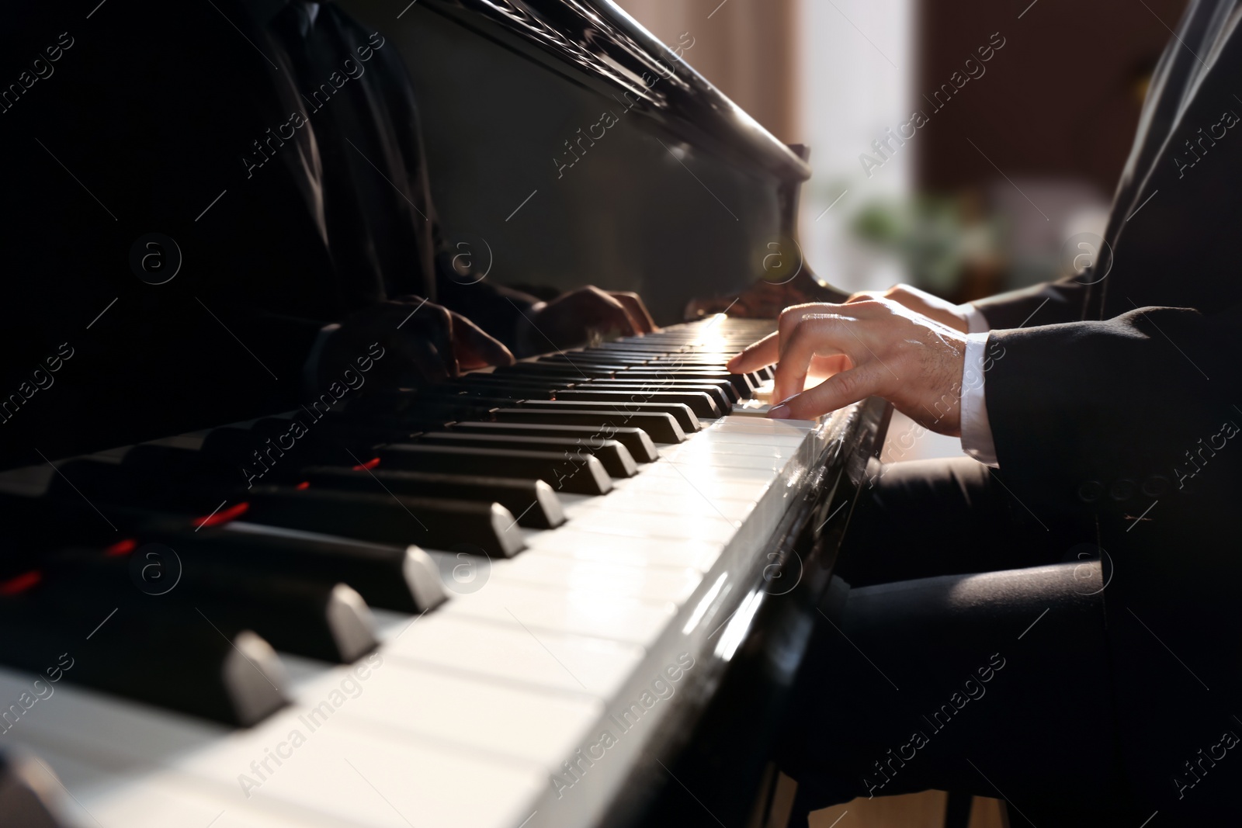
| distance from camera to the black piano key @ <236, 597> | 19.3 centimetres |
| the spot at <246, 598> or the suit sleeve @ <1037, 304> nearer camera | the spot at <246, 598> |
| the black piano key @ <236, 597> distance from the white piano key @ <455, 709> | 6.2 centimetres |
